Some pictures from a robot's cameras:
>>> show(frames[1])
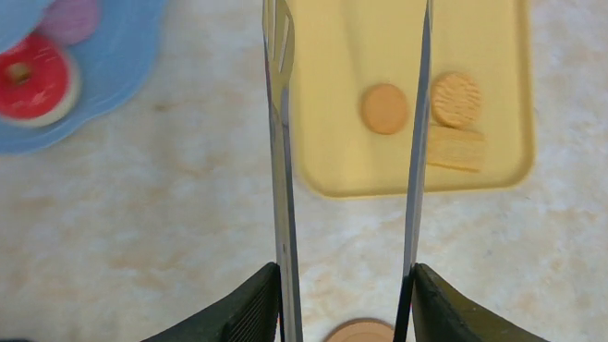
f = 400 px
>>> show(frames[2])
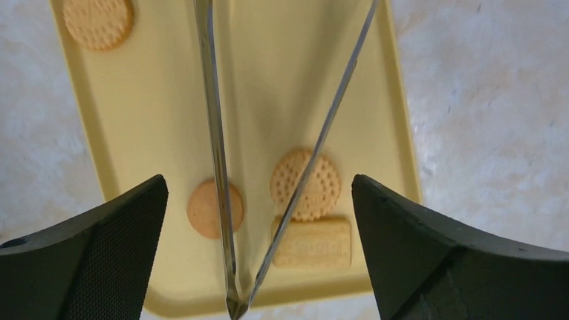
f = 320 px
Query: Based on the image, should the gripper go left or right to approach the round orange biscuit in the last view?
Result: left
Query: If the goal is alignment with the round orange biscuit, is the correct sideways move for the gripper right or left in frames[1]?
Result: right
